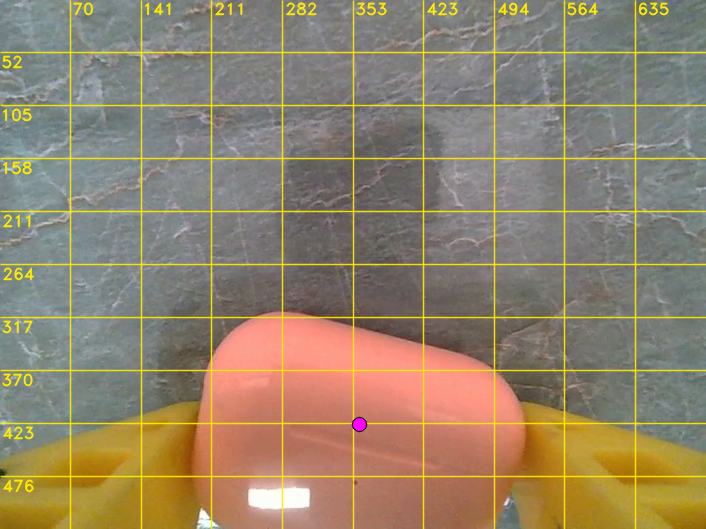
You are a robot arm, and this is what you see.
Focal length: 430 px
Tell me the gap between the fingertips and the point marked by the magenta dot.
about 0.023 m
